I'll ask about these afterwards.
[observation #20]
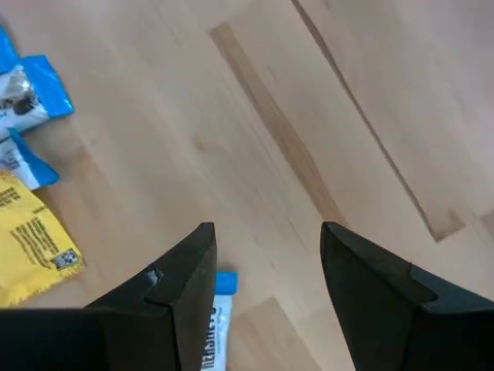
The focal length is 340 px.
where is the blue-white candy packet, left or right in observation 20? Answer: left
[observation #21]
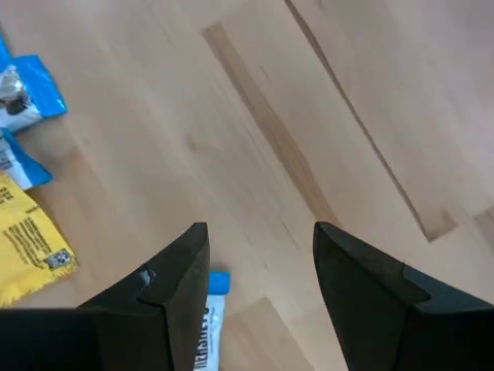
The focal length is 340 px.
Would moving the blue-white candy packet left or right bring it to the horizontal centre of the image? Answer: right
